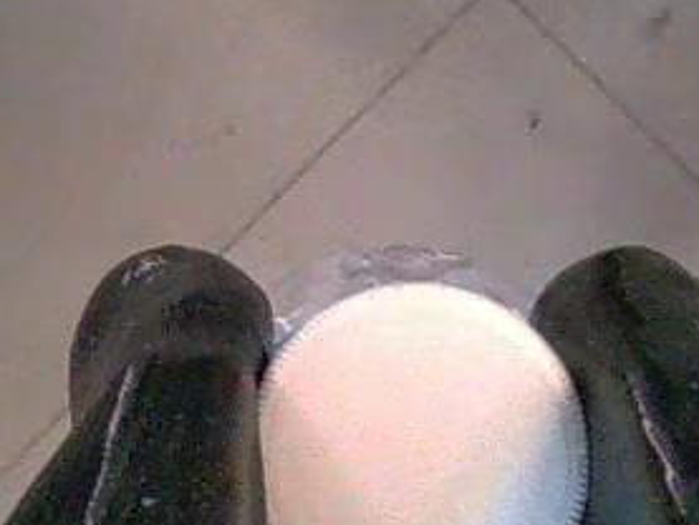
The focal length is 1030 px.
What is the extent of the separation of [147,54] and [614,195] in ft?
1.03

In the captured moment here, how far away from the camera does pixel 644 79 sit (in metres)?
0.63

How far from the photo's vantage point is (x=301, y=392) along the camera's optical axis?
0.09m

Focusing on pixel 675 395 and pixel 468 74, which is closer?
pixel 675 395

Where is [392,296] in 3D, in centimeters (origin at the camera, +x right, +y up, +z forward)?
(0.4, -0.3, 8.8)

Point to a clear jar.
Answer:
(415, 475)

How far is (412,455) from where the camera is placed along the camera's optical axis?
0.276ft

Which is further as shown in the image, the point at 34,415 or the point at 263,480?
the point at 34,415

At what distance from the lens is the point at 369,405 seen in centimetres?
8.5

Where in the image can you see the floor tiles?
(23, 135)

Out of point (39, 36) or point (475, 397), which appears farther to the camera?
point (39, 36)

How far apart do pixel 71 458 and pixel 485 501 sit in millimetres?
34

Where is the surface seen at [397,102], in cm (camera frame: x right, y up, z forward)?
(3.0, 10.2, 64.4)

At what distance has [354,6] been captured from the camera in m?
0.64

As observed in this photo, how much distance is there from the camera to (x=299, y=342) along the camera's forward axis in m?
0.09

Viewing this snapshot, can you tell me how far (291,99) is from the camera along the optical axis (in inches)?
25.60

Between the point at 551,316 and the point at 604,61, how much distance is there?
1.863ft

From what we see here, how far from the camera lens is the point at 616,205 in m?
0.63
